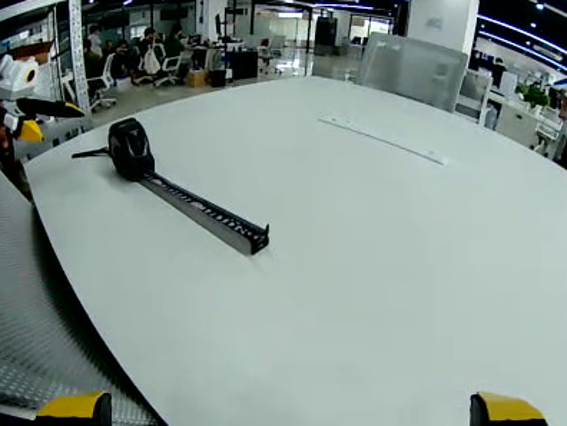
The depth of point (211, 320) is 23.4 cm.
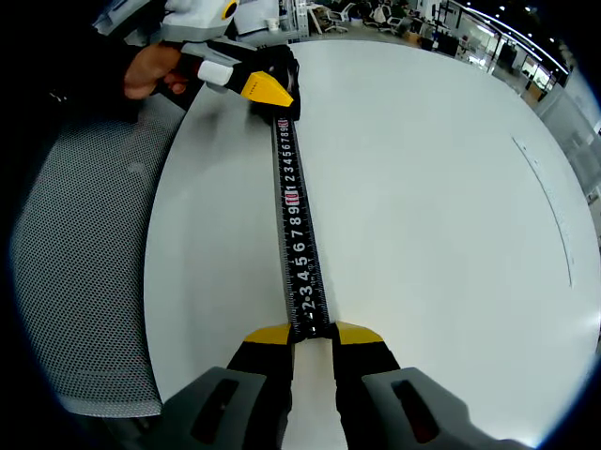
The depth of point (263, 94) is 15.6 cm.
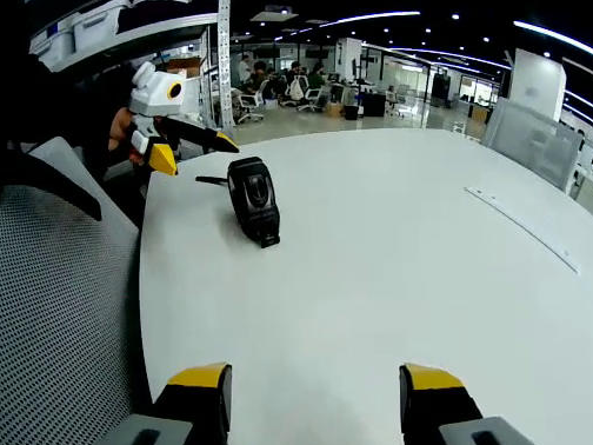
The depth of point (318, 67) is 502.5 cm.
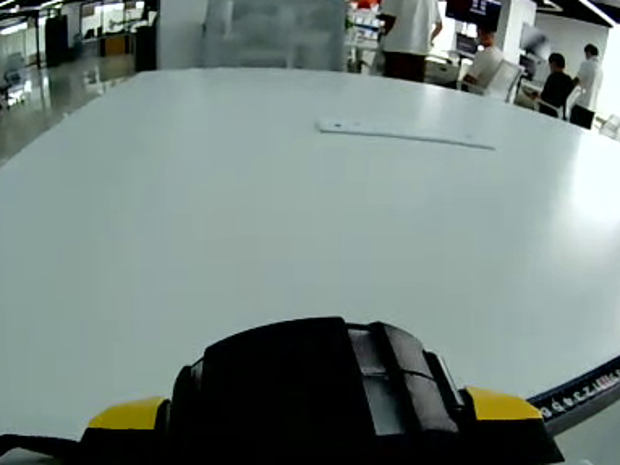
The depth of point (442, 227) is 26.1 cm.
